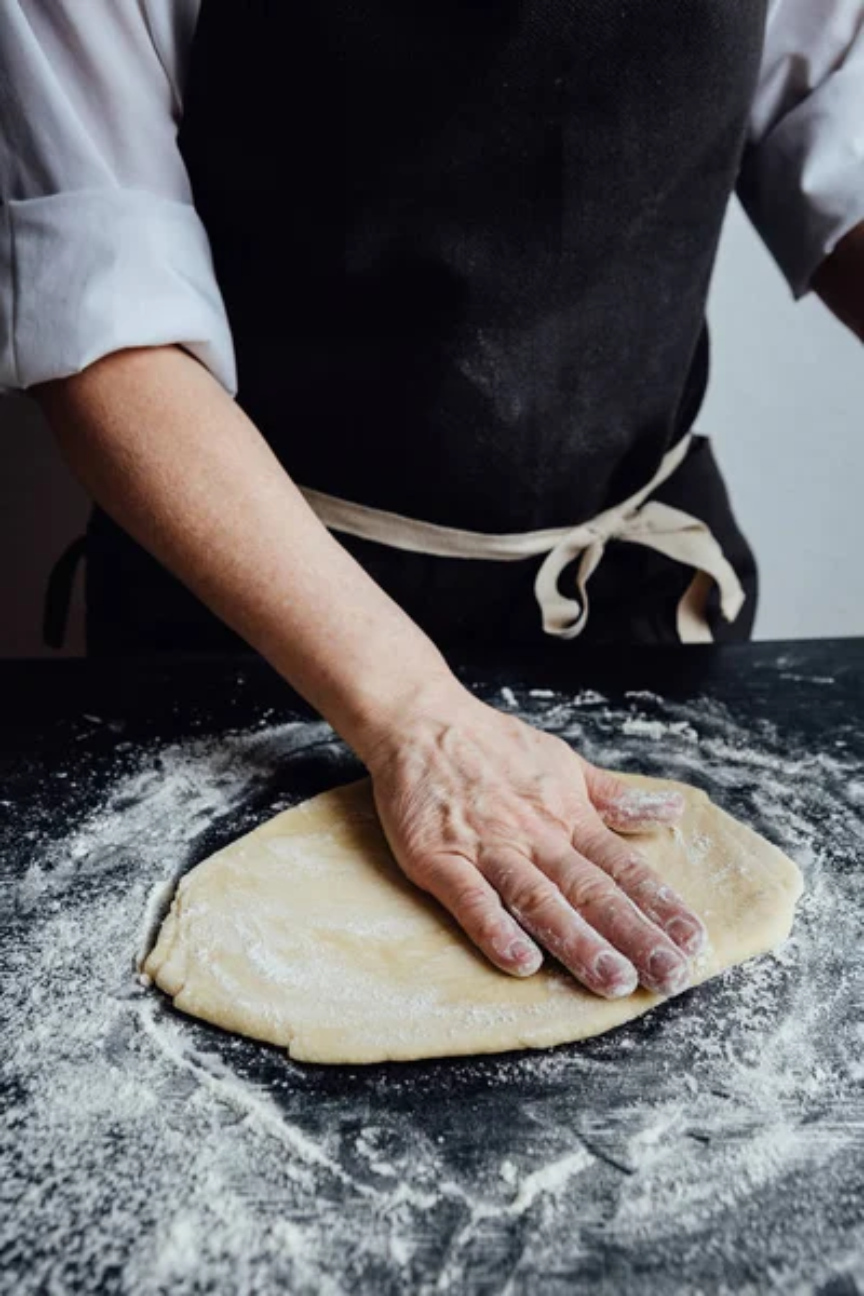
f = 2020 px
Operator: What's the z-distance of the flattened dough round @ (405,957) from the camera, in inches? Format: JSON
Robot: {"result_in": 34.1}
